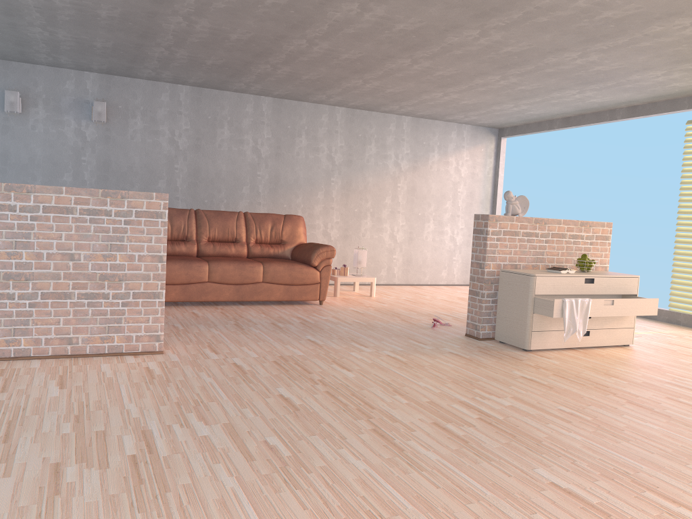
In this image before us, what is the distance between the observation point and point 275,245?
22.7 feet

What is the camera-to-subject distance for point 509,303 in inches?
191

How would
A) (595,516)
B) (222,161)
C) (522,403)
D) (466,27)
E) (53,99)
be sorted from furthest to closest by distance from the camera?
(222,161) > (53,99) > (466,27) > (522,403) > (595,516)

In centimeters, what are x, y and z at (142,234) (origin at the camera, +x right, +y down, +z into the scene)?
(-131, -16, 384)

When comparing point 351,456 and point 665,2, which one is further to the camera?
point 665,2

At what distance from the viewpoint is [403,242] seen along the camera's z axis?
884cm

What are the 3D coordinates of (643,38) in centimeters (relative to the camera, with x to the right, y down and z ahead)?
(229, -170, 461)

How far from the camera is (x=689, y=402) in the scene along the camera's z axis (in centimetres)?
352

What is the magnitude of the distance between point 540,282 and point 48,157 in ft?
18.1

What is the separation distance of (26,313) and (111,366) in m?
0.61

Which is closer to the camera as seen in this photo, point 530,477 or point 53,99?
point 530,477

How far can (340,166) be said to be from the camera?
8322mm

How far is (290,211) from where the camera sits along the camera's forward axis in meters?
8.08

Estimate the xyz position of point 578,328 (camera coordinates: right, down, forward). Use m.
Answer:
(1.77, 0.52, 4.57)

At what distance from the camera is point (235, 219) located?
680 centimetres

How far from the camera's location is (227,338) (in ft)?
15.0

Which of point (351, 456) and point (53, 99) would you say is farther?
point (53, 99)

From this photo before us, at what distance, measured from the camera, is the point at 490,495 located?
216 cm

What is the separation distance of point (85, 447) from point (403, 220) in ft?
22.4

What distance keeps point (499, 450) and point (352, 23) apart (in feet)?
11.2

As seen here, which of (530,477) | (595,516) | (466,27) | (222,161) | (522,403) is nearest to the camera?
(595,516)

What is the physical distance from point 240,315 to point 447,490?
368 centimetres

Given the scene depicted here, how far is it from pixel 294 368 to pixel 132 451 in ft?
4.93
